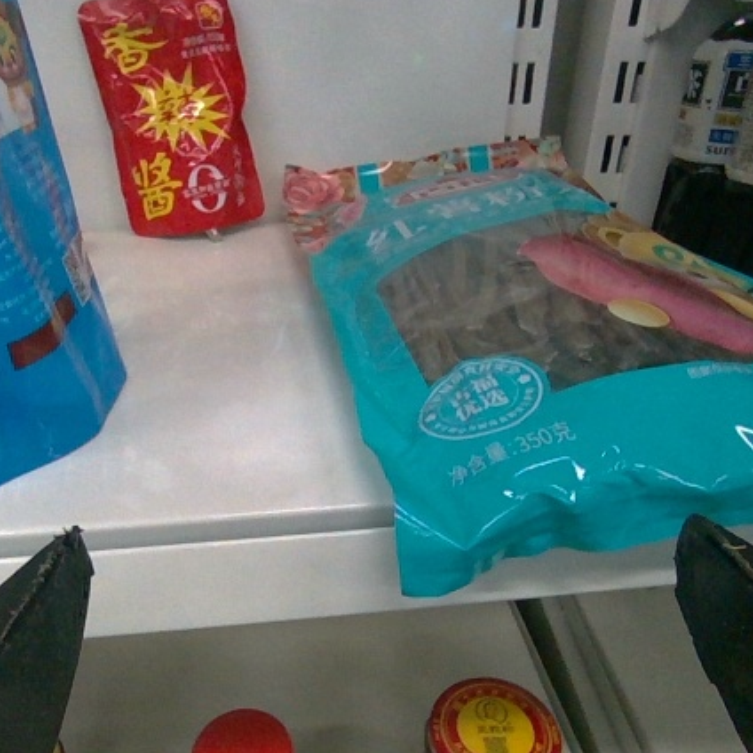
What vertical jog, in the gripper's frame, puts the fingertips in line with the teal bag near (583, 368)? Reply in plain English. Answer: The gripper should go 4.2 centimetres down.
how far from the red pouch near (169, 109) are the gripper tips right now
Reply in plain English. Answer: About 43.5 centimetres straight-line.
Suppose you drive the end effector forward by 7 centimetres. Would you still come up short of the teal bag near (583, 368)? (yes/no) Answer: Yes
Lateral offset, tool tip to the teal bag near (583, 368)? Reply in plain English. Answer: It comes to 8.2 centimetres to the right.
